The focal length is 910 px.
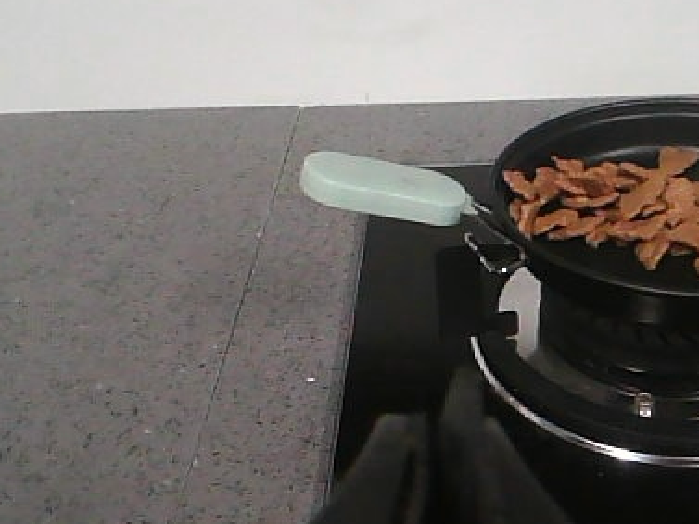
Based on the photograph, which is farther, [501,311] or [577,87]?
[577,87]

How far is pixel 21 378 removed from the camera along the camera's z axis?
1.481 ft

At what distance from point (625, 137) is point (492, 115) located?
20.4cm

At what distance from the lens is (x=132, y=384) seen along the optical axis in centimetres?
44.0

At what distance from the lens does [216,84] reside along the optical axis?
0.68 m

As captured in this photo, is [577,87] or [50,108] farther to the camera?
[50,108]

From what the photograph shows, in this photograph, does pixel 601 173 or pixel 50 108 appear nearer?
pixel 601 173

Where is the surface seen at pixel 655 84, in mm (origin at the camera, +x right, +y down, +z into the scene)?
(219, -128, 637)

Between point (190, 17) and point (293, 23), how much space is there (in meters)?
0.07

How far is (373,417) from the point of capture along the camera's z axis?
39.8 cm

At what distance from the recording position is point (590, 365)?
0.39 meters

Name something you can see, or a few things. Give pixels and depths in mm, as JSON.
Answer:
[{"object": "pale green handle", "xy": [384, 187], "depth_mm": 343}, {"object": "meat", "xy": [662, 215], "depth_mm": 371}]

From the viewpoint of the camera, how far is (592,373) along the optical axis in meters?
0.39

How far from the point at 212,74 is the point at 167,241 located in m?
0.18

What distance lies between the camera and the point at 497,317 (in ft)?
1.35

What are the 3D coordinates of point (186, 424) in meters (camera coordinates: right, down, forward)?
(-0.072, 0.072, 0.413)

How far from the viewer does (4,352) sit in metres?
0.47

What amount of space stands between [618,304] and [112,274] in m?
0.30
